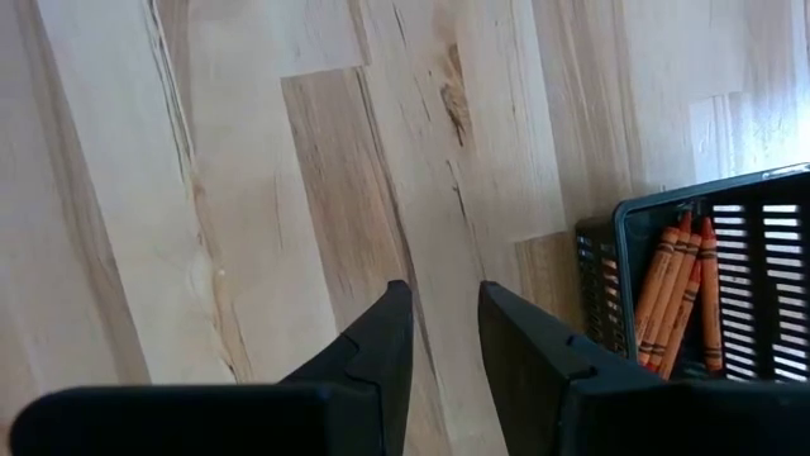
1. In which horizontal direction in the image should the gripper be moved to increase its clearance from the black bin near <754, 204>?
Left.
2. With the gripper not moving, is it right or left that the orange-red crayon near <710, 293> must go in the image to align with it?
Left.
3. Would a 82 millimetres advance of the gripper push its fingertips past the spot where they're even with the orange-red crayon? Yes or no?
No.
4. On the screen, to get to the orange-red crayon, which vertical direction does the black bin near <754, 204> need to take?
Down.
